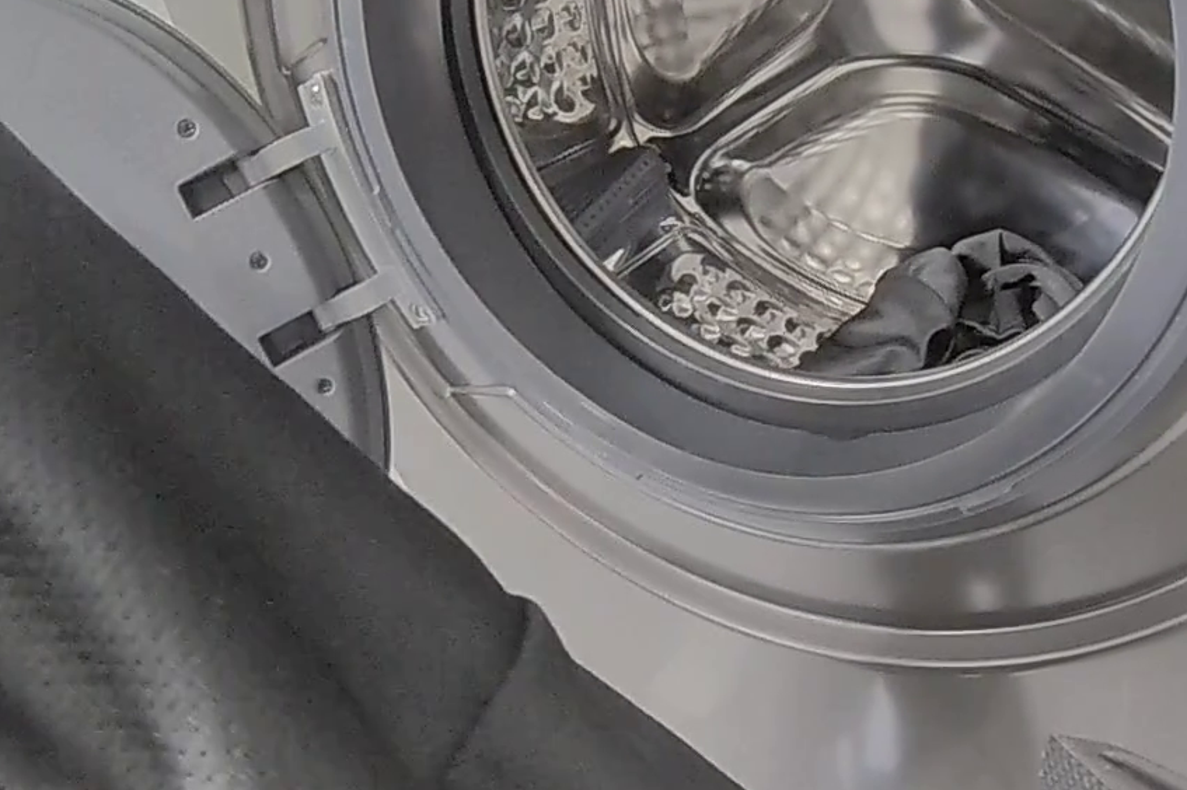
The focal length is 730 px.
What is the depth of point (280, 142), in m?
0.295
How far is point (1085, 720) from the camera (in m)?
0.245
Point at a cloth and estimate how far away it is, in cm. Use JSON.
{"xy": [957, 301], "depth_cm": 38.3}
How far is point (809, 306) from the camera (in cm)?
53.9
